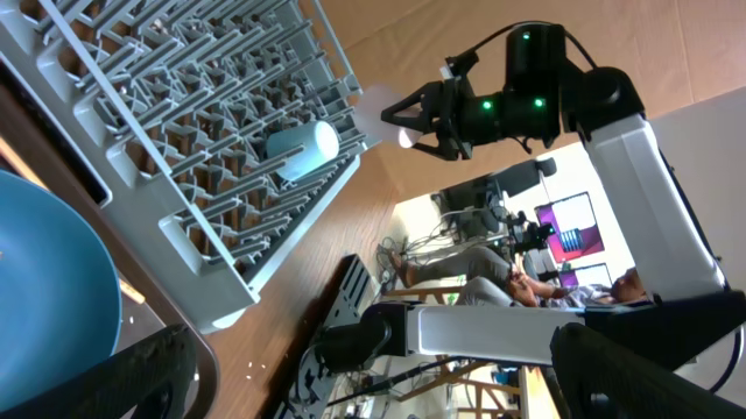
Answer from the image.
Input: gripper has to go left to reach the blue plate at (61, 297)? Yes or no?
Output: Yes
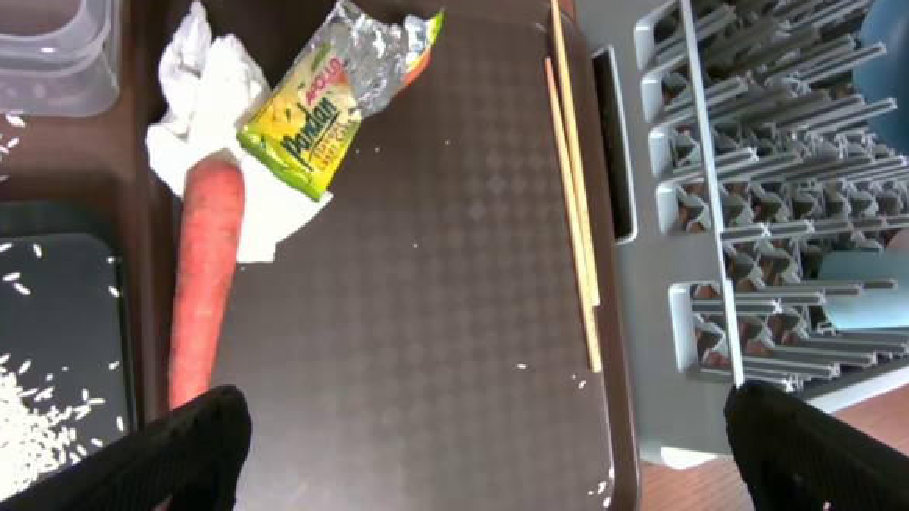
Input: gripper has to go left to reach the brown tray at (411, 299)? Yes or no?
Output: Yes
